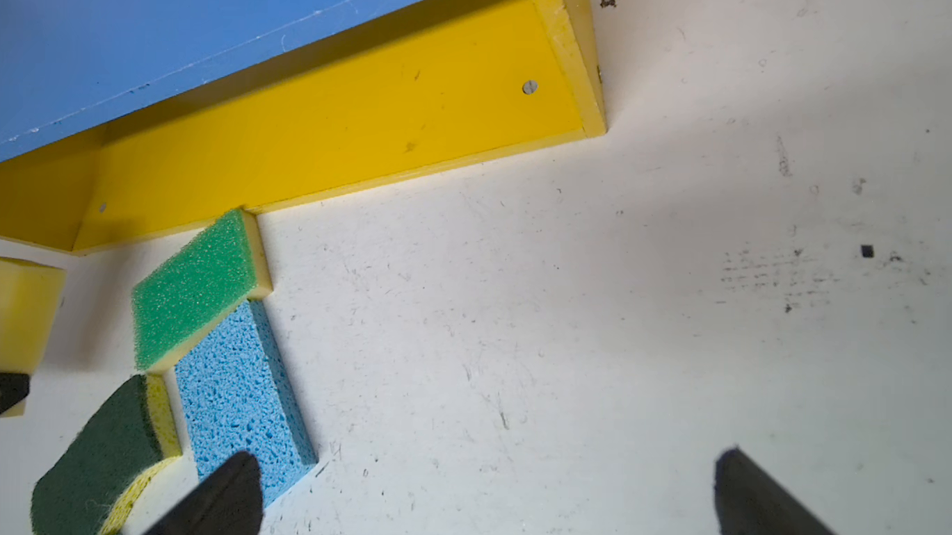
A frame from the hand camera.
Q1. How far is the shelved yellow sponge seen at x=10, y=290 from where the picture was taken in centimeters? A rough figure will do. Digits only.
A1. 33

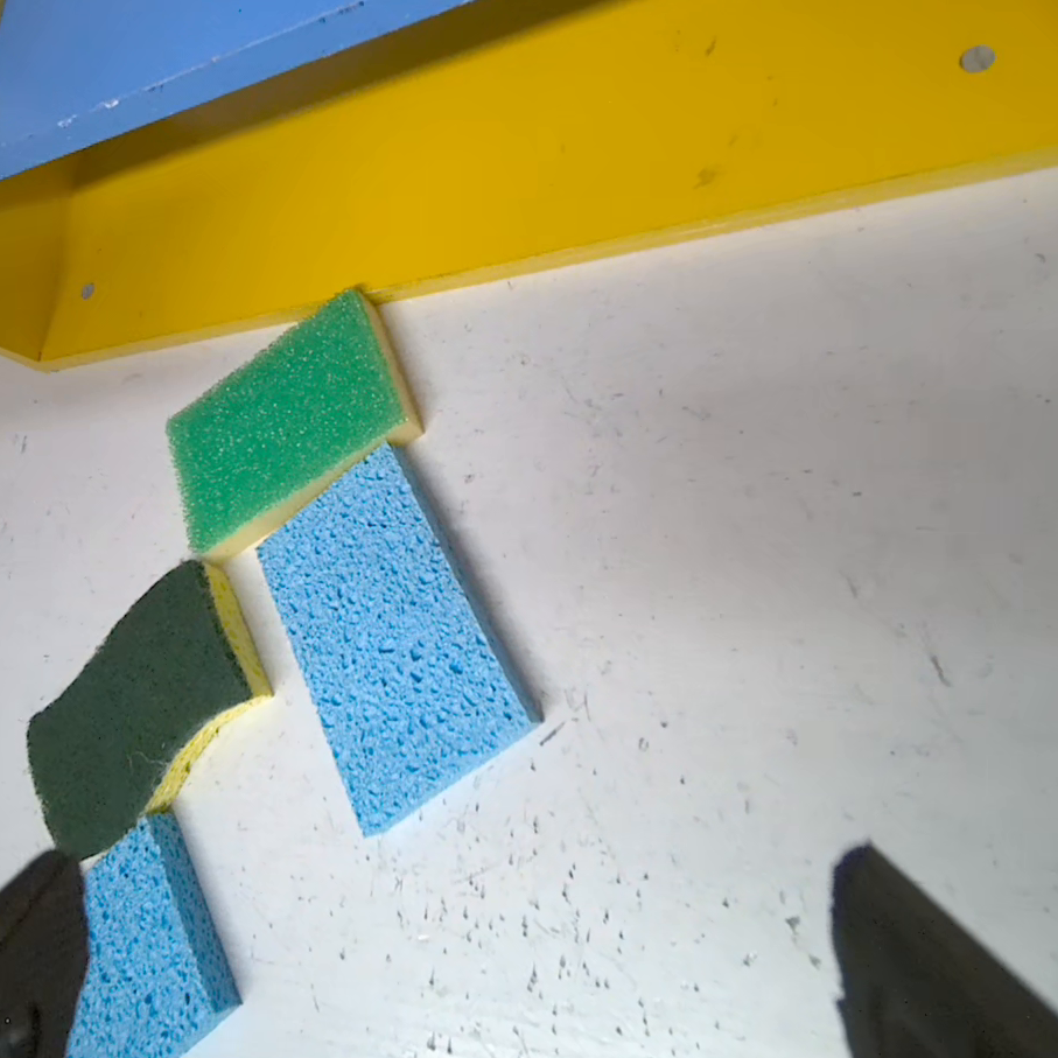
Q2. How far is the blue sponge seen at x=420, y=705 from where the picture was taken in centimeters? A rough figure will do. Digits only.
A2. 28

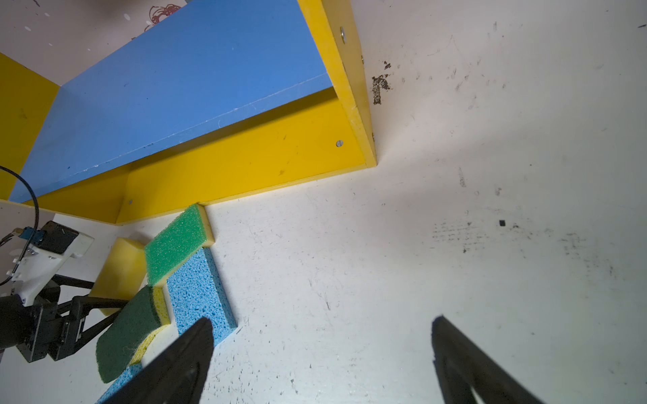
Q3. How far is the green sponge seen at x=187, y=234 from where the picture was taken in centimeters? A rough figure will do. Digits only.
A3. 34

